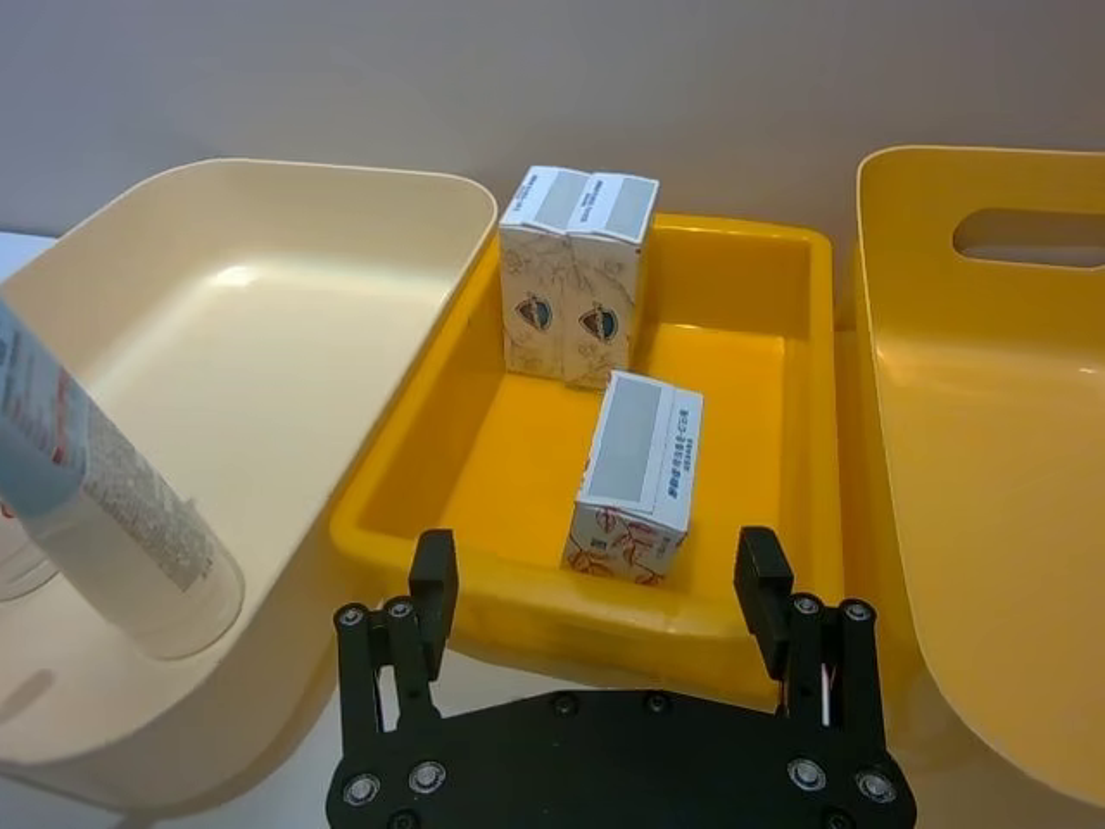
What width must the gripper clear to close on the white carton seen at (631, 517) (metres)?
0.033
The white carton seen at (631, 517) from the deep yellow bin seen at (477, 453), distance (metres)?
0.165
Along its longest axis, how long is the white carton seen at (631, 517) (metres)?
0.068
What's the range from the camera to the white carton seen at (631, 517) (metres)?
0.204
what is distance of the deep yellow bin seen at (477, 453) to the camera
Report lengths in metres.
0.356
